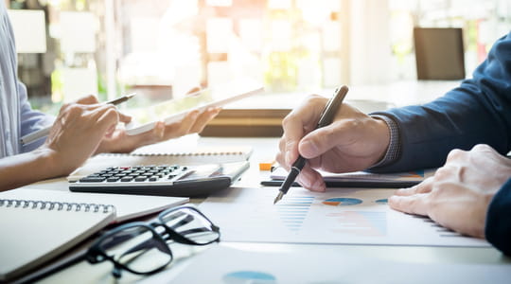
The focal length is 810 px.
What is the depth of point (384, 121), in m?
0.957
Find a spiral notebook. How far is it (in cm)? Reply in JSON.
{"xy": [164, 159], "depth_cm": 104.5}
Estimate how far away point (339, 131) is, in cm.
88.8
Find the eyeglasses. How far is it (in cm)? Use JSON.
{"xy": [152, 240], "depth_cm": 68.5}
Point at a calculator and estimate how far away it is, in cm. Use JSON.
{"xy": [162, 180], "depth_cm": 83.8}
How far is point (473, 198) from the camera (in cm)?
72.8
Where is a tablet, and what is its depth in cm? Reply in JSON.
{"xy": [189, 105], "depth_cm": 115.1}
